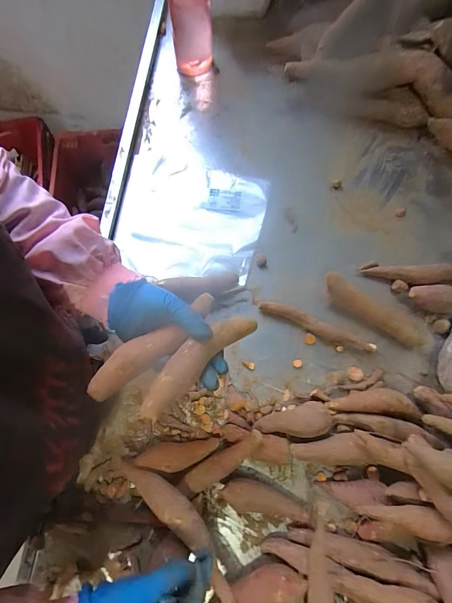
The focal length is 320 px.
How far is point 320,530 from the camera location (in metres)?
0.399

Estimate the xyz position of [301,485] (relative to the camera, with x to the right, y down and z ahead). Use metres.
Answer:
(0.100, 0.262, 0.434)

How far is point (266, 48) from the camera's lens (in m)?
0.910

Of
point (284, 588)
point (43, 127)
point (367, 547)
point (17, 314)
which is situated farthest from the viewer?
point (43, 127)

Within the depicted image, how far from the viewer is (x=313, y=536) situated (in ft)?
1.296

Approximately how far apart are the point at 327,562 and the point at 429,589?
0.116 meters

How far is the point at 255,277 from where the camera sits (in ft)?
1.738

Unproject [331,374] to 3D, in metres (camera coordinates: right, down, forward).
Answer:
(0.149, 0.115, 0.485)

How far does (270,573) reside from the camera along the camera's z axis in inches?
14.76

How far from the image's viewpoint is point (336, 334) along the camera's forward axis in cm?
49.3

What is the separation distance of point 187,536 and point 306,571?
6.23 inches

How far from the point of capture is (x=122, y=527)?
1.277 feet

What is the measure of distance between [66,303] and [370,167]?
0.604 m

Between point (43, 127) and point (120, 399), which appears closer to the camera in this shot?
point (120, 399)

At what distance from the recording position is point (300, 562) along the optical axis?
1.250ft

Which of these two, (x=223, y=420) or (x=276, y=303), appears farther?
(x=276, y=303)

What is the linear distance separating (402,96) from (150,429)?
0.761m

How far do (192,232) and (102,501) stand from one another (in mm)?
427

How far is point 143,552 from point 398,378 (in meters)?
0.438

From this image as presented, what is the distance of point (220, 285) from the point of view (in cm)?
51.4

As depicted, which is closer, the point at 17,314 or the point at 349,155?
the point at 17,314

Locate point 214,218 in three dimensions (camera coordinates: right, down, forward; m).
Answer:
(-0.026, -0.130, 0.561)

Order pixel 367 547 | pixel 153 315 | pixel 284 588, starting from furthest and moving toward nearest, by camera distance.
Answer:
pixel 367 547
pixel 284 588
pixel 153 315
